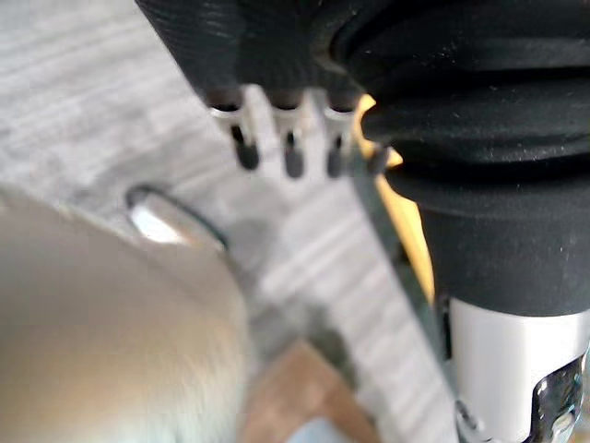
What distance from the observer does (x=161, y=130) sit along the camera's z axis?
493 millimetres

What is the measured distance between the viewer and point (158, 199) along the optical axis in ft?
1.63

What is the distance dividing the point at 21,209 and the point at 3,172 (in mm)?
450

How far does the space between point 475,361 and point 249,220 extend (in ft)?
1.65

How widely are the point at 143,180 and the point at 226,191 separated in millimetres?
141

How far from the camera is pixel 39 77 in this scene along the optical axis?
419mm

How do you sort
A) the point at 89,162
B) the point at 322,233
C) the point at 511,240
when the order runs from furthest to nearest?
1. the point at 322,233
2. the point at 89,162
3. the point at 511,240

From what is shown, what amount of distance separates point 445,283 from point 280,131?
0.327 feet

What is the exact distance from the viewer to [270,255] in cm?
59.2

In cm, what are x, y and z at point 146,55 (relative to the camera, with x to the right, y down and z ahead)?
(-26.9, -29.9, 47.8)

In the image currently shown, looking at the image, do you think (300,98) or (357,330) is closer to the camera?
(300,98)

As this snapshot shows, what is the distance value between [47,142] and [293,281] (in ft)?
1.60

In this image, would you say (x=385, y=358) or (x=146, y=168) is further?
(x=385, y=358)

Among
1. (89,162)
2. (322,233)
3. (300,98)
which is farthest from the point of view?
(322,233)

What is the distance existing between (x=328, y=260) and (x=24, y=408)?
592 millimetres

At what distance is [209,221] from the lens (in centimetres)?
53.7

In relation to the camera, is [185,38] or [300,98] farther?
[300,98]

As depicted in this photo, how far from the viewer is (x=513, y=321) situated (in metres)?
0.09

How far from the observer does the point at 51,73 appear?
425 mm

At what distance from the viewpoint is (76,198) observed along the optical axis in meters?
0.45

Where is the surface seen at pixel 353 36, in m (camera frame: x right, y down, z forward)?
(0.012, -0.046, 0.066)

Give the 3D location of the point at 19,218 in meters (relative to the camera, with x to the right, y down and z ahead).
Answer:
(-0.111, -0.005, 0.109)

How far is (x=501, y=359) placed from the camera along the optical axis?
3.77 inches
